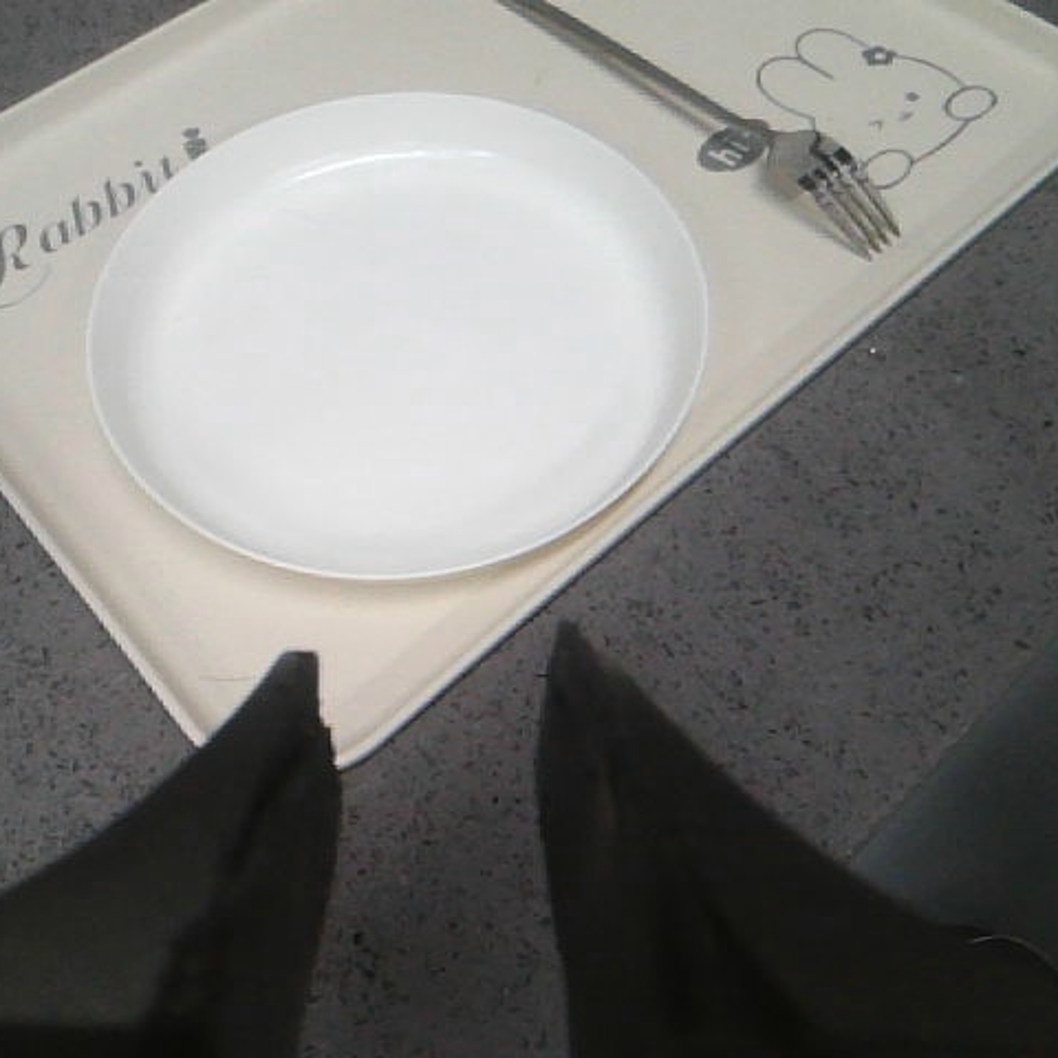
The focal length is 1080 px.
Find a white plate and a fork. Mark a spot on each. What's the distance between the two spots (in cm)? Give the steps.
White plate: pixel (397, 331), depth ≈ 34.0 cm
Fork: pixel (810, 159), depth ≈ 35.0 cm
Difference in the image plane ≈ 14.4 cm
Depth difference = 35.0 − 34.0 = 1.0 cm
Total distance = √(difference in the image plane² + depth difference²) = √(14.4² + 1.0²) = 14.4 cm
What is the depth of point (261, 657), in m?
0.288
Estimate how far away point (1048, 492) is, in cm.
30.4
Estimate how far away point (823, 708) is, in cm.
27.5
